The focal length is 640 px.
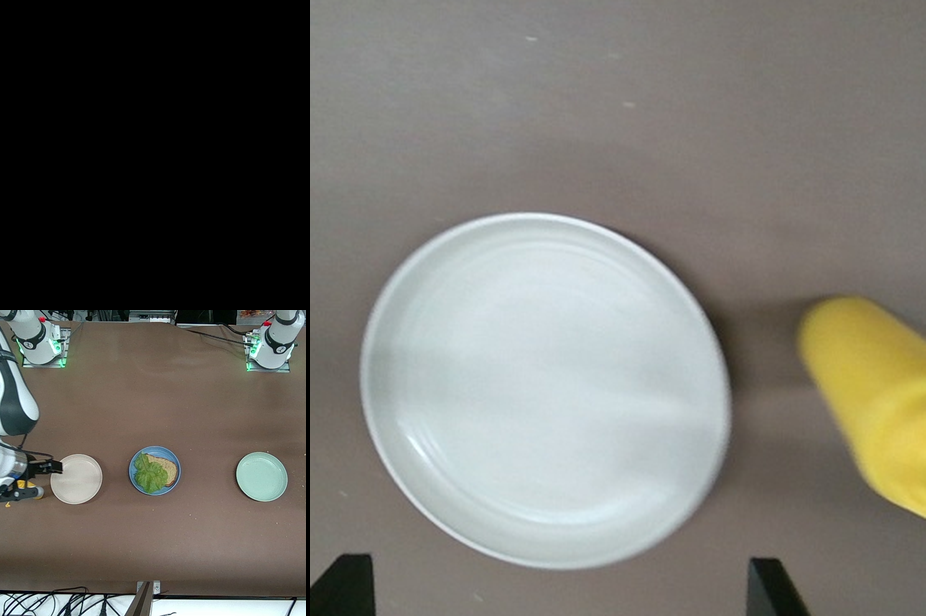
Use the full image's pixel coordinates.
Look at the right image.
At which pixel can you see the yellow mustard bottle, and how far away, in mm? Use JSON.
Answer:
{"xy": [910, 411], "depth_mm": 193}

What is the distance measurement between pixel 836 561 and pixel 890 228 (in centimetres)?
18.6

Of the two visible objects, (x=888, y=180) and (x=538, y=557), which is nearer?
(x=888, y=180)

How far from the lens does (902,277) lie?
318 mm

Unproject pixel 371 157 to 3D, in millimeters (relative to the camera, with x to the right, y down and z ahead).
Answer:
(-132, -81, 344)

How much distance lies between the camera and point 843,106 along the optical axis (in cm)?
30.7

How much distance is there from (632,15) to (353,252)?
0.639ft

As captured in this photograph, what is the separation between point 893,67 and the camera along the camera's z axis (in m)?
0.300

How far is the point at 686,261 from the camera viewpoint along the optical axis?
0.331m

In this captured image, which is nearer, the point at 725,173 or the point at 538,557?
the point at 725,173

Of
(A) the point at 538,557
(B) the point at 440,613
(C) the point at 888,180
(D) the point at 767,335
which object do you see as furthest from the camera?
(B) the point at 440,613

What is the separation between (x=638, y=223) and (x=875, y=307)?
0.124 meters

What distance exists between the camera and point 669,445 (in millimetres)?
343

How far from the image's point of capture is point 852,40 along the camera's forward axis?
11.83 inches

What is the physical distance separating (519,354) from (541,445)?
0.178ft

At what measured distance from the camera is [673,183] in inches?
12.79

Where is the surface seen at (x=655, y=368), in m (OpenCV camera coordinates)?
(0.020, 0.032, 0.337)

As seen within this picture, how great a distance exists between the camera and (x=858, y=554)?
35.1 cm
